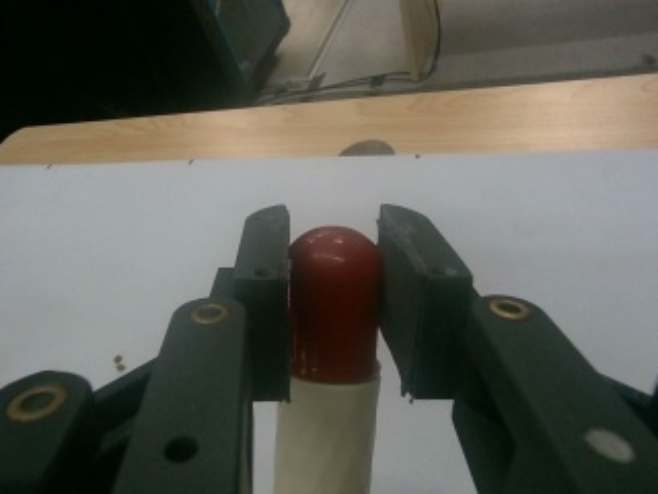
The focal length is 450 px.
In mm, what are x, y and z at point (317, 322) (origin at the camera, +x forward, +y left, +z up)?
(93, 2, -16)

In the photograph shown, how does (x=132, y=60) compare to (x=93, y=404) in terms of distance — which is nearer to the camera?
(x=93, y=404)

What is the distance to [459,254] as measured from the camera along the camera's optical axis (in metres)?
0.259

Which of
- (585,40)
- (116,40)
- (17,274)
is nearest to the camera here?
(17,274)

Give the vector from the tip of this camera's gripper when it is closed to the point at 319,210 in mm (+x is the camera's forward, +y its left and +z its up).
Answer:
(200, 9, 32)

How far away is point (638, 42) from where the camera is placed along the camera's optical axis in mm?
1377

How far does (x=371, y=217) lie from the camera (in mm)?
296

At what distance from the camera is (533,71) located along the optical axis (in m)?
1.422

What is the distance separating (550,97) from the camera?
1.144ft

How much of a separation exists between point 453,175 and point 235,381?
10.50 inches

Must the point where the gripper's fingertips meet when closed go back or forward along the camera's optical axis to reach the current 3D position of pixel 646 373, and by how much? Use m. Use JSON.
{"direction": "forward", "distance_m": 0.085}

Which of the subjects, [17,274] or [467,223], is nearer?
[467,223]

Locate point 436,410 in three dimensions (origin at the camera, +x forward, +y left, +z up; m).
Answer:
(0.210, -0.050, -0.076)

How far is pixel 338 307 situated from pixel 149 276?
262 mm

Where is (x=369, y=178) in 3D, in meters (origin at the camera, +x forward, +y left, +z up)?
(0.320, -0.028, 0.049)

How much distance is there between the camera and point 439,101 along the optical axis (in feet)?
1.261

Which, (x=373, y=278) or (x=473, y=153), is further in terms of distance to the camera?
(x=473, y=153)

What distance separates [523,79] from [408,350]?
1.553 m

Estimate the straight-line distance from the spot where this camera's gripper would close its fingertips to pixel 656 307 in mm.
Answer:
181

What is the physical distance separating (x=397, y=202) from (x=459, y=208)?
40mm

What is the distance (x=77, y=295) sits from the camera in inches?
12.86

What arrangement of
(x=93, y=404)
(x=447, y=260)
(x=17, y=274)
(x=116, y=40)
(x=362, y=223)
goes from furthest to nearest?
(x=116, y=40), (x=17, y=274), (x=362, y=223), (x=447, y=260), (x=93, y=404)

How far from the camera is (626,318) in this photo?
21.4 centimetres

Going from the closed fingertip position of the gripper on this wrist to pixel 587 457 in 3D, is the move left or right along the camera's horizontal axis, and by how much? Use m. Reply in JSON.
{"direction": "right", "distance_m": 0.025}

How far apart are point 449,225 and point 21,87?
1.237 meters

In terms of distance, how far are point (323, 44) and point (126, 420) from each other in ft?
6.510

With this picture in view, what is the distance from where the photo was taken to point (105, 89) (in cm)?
124.8
